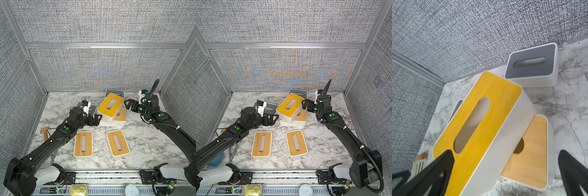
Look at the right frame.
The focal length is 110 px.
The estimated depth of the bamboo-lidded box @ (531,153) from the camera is 8 in.
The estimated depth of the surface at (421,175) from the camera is 3 in.
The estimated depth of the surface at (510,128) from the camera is 8 in.
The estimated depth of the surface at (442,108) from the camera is 28 in.
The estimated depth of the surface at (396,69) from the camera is 28 in.
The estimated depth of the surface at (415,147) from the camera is 29 in.
